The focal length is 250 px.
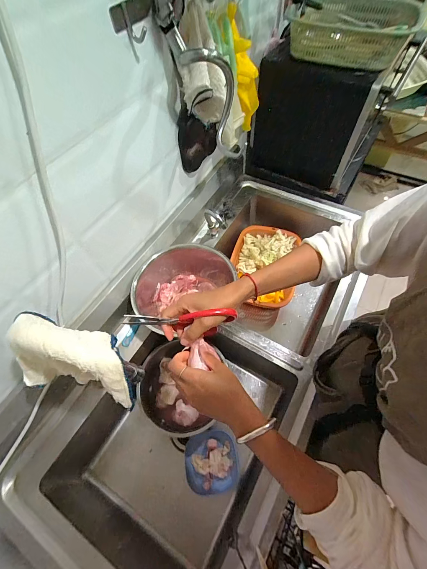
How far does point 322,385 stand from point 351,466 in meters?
0.132

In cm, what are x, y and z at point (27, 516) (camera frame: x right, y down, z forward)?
(-38.0, 47.7, 53.5)

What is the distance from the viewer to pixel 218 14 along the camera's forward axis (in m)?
0.569

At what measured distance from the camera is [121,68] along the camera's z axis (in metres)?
0.464

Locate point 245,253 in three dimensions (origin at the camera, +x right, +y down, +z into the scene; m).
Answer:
(0.130, -0.124, 1.027)

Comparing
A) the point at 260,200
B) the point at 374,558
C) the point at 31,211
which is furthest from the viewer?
the point at 260,200

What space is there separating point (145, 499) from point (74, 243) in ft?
2.234

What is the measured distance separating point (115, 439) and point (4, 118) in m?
0.784

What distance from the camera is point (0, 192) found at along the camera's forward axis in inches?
15.20

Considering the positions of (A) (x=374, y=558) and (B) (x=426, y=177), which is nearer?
(A) (x=374, y=558)

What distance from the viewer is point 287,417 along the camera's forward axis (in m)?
0.588

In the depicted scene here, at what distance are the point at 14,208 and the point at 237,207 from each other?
0.694 m

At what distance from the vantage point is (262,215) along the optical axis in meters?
1.038

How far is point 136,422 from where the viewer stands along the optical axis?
2.587 ft

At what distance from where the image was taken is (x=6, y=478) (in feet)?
1.861

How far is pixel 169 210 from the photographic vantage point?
2.568 feet

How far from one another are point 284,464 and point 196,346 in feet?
0.627

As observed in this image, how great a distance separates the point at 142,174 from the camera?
636 millimetres

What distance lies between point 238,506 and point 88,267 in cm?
64.2

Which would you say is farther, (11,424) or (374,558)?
(11,424)

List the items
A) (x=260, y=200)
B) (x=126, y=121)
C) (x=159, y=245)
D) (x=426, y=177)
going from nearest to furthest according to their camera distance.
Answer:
(x=126, y=121) → (x=159, y=245) → (x=260, y=200) → (x=426, y=177)

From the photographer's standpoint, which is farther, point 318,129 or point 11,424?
point 318,129

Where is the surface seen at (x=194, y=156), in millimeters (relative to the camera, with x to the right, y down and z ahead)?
(-53, -374, 742)
